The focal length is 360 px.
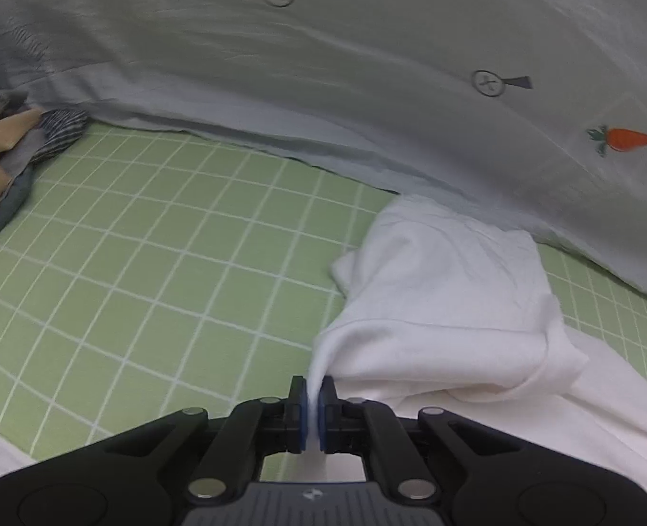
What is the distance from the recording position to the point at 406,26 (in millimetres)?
231

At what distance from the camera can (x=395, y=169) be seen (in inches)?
13.01

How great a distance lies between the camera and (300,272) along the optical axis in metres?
0.25

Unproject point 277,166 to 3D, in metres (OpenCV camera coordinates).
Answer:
(-0.043, -0.093, 0.330)

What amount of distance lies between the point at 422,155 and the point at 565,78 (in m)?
0.16

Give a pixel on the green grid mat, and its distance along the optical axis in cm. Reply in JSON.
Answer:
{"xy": [146, 264], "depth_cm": 24.0}

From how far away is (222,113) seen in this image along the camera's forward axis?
33.9cm

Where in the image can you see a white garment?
(445,297)

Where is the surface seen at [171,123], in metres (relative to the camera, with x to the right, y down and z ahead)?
(-0.165, -0.159, 0.349)

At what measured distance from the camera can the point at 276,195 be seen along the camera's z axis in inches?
11.88

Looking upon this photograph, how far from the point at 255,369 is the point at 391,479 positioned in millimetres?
156

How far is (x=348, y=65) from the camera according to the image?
277 millimetres

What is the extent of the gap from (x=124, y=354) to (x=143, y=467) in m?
0.16

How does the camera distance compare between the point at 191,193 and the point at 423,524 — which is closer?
the point at 423,524

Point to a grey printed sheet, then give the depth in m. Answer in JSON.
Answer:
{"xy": [312, 74], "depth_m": 0.293}

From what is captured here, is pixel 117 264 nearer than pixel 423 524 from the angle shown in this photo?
No

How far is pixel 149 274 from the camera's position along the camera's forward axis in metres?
0.23

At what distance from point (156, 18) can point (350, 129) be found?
23.5cm

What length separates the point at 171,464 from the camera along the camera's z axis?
6.2 centimetres

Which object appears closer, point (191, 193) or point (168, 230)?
point (168, 230)
